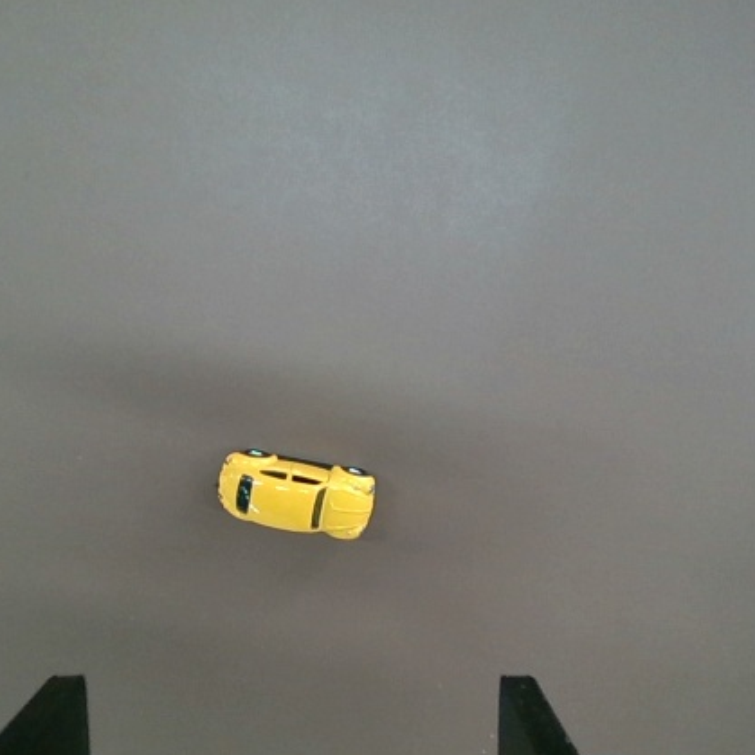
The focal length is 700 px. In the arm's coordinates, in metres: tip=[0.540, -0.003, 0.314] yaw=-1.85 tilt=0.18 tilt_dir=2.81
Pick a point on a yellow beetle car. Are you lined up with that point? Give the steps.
Yellow beetle car: pixel (280, 491)
Where the gripper would land: (327, 392)
Offset right in the image ~ -0.032 m
Offset up in the image ~ -0.057 m
Image right, in the arm's axes = (cos(yaw), sin(yaw)) = (cos(-1.85), sin(-1.85)) = (-0.276, -0.961)
Image up, in the arm's axes = (-sin(yaw), cos(yaw)) = (0.961, -0.276)
Move = offset right * image right + offset up * image up = -0.032 * (-0.276, -0.961) + (-0.057) * (0.961, -0.276) = (-0.046, 0.046) m
New position = tip + move = (0.540, -0.003) + (-0.046, 0.046) = (0.494, 0.043) m
Distance to move = sqrt((-0.046)**2 + 0.046**2) = 0.065 m
Lined up (within 0.02 m)? 0.065 >= 0.02, so no
